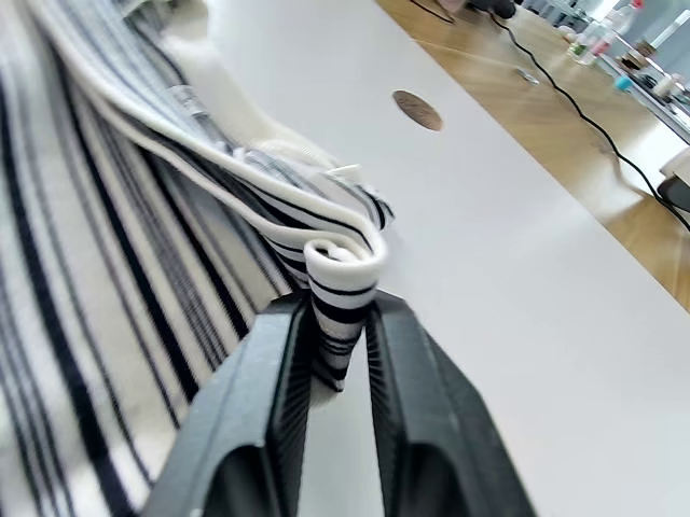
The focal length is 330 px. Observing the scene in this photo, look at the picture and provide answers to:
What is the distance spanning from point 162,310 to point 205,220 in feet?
0.116

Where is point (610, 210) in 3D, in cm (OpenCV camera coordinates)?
(28.6, -7.1, 34.9)

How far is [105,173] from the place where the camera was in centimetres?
11.6

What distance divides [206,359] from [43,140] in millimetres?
98

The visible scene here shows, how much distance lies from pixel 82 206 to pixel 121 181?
16mm

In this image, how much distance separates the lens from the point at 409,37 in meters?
0.387

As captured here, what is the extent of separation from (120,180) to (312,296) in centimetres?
8.9

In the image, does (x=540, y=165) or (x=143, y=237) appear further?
(x=540, y=165)

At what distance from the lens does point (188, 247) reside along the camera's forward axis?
0.112 meters

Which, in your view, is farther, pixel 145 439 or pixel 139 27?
pixel 139 27

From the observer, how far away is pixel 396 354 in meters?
0.065

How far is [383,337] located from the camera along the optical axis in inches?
2.72

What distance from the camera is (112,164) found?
0.391 ft

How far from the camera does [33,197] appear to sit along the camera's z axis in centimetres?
10.4

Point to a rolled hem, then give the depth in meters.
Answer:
(342, 265), 0.073 meters

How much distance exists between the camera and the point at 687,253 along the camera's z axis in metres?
0.384

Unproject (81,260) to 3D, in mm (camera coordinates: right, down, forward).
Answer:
(-80, -5, 100)

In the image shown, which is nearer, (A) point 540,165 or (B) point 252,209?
(B) point 252,209
